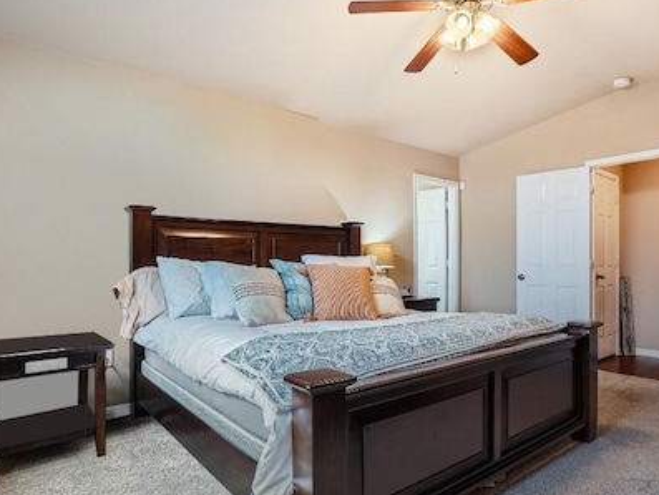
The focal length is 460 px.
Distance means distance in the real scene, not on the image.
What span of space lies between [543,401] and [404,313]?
3.68 feet

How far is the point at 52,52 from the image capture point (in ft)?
10.0

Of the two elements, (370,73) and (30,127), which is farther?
(370,73)

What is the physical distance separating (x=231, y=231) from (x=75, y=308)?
116 centimetres

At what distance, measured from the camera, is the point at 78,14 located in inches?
107

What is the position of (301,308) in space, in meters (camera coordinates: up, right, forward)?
(-0.40, -0.17, 3.00)

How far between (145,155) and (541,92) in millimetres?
3405

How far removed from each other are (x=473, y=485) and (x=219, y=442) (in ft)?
3.61

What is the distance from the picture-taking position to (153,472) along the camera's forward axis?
94.2 inches

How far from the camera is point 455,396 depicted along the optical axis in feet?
6.10

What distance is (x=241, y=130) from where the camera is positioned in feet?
12.4

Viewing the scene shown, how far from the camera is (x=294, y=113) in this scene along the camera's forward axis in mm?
4097

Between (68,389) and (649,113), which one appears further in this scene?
(649,113)

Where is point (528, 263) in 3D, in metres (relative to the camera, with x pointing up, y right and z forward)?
(-0.18, 2.19, 4.86)

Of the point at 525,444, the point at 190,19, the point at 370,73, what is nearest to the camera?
the point at 525,444

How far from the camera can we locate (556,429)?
7.81 feet

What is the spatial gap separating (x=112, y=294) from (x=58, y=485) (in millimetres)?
1249

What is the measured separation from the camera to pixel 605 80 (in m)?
3.97

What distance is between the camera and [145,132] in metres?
3.36

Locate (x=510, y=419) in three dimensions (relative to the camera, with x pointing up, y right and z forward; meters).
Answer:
(-0.83, 0.87, 2.12)

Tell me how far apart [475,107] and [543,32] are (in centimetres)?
114

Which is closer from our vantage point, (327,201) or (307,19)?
(307,19)

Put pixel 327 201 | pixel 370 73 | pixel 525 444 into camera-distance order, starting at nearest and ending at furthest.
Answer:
pixel 525 444 → pixel 370 73 → pixel 327 201
